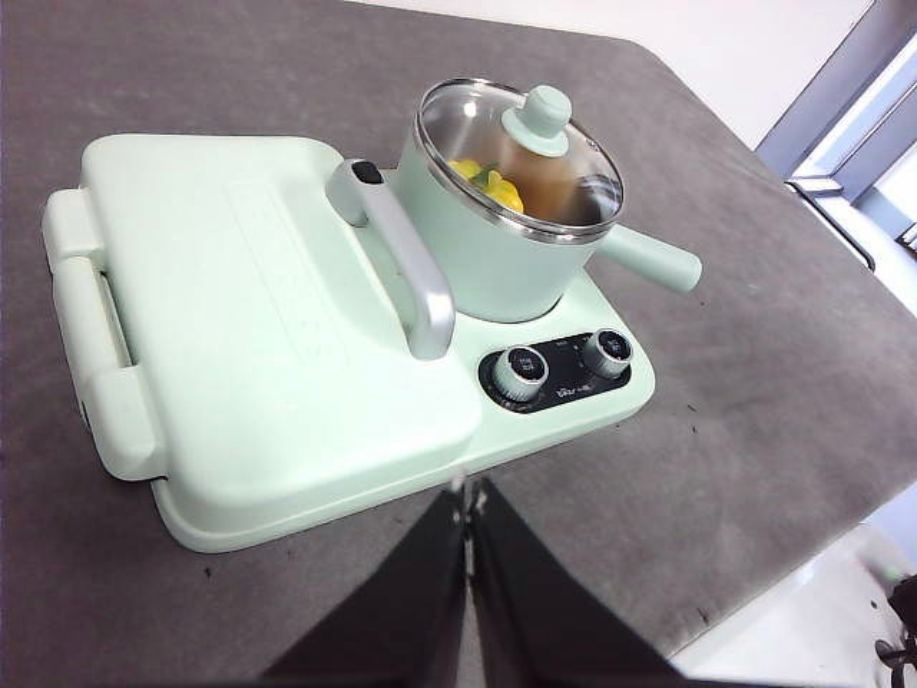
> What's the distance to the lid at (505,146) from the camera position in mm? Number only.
431
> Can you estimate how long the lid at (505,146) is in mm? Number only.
152
